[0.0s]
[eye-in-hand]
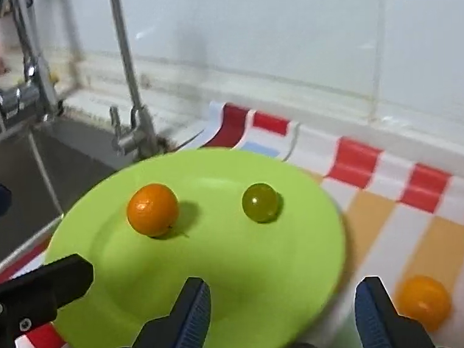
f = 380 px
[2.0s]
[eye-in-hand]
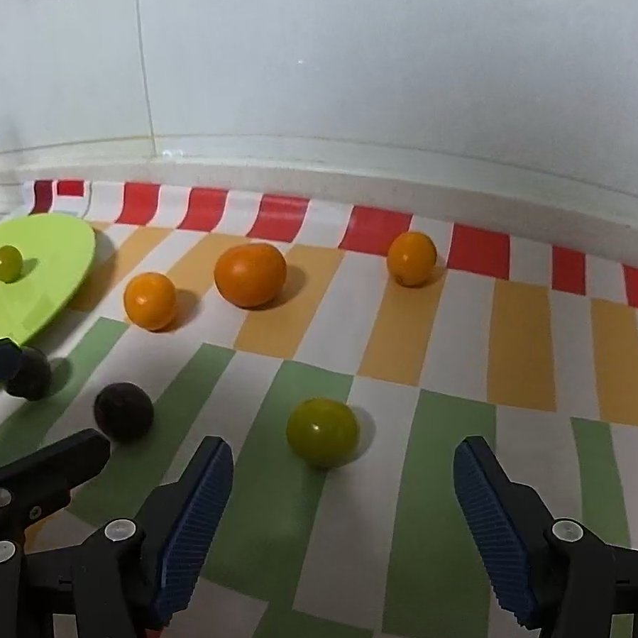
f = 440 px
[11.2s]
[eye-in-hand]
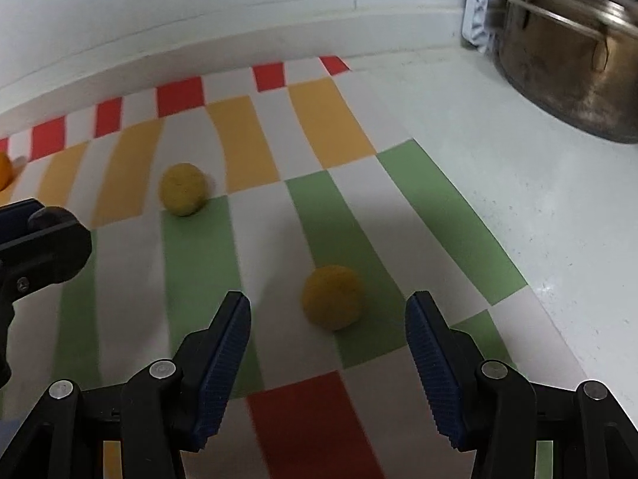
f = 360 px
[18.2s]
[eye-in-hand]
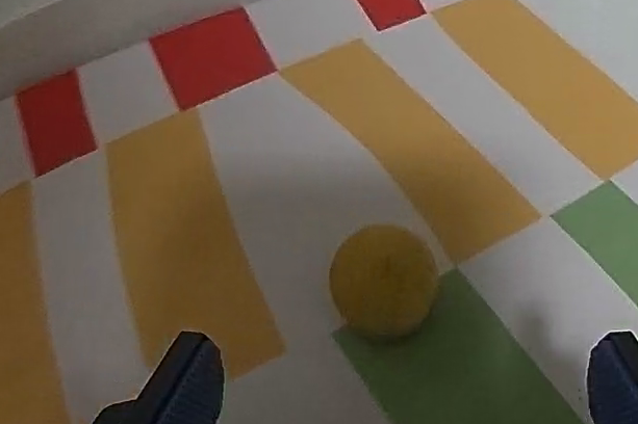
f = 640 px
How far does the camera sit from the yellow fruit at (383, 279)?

It's about 15.6 centimetres away.

